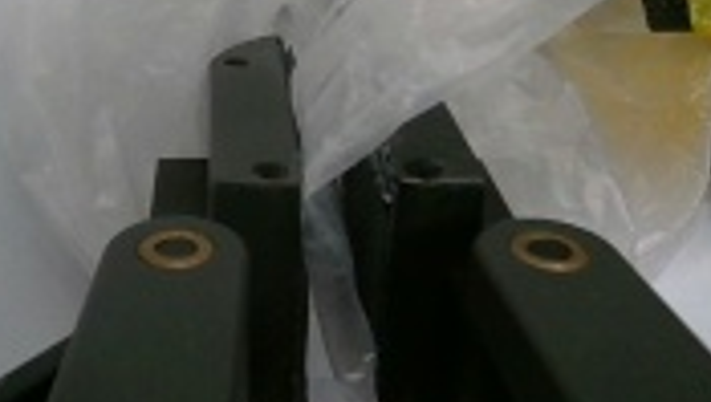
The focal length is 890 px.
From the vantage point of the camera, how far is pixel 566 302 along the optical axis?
6.9cm

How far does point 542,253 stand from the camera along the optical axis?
0.076 metres

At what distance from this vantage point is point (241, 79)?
97 mm

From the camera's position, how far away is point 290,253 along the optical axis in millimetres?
82

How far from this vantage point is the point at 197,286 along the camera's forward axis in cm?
6.8

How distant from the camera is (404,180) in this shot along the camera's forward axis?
8.0cm

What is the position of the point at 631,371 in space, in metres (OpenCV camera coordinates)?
(0.018, 0.011, 0.063)

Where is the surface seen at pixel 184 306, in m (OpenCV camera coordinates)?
(-0.013, 0.008, 0.066)

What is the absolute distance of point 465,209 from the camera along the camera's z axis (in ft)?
0.264

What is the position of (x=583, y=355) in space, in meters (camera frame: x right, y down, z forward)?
(0.015, 0.010, 0.064)

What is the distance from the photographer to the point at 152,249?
7.2 centimetres

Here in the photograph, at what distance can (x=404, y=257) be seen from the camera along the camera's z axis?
8.1 cm
